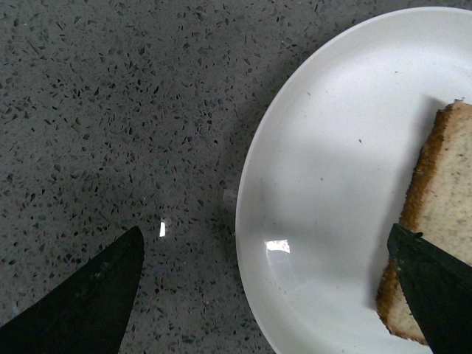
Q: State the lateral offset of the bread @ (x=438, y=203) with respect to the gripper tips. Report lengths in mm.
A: That's 79mm right.
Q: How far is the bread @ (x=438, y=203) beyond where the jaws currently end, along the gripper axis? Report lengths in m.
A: About 0.027m along the axis.
